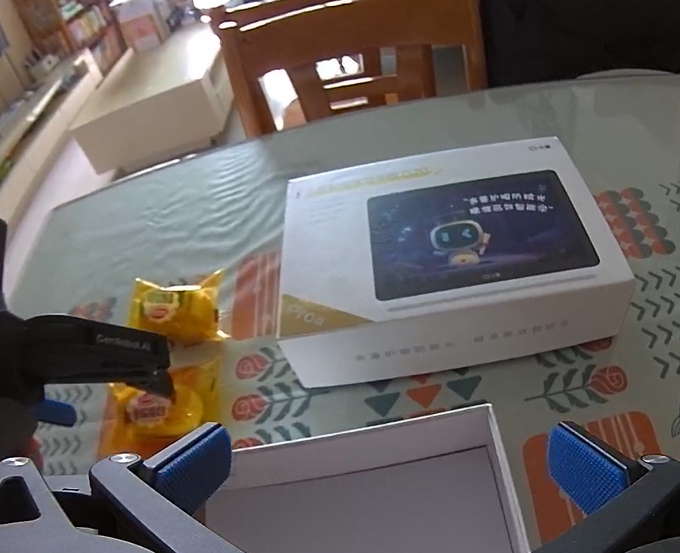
In terms of distance from the camera, does pixel (595,273) exceed pixel (416,223)? Return a boolean. -> false
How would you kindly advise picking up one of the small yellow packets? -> Grip it gently to avoid crushing it.
I want to know how far pixel (99,166) is from the camera. Report lengths in mm. Leave out the unit. -> 2147
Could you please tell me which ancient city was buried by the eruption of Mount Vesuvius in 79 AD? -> The Roman city of Pompeii was buried by that eruption, as was nearby Herculaneum.
Which of these is closer to the viewer: the open white box at pixel (497,458) or pixel (223,329)? -> open white box at pixel (497,458)
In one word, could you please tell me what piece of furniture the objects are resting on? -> Table
Pixel (108,92) — depth? Report lengths in mm. Leave out the unit. -> 2151
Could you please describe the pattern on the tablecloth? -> It has red flowers with grey-green leaves, along with triangles and small chevron shapes.
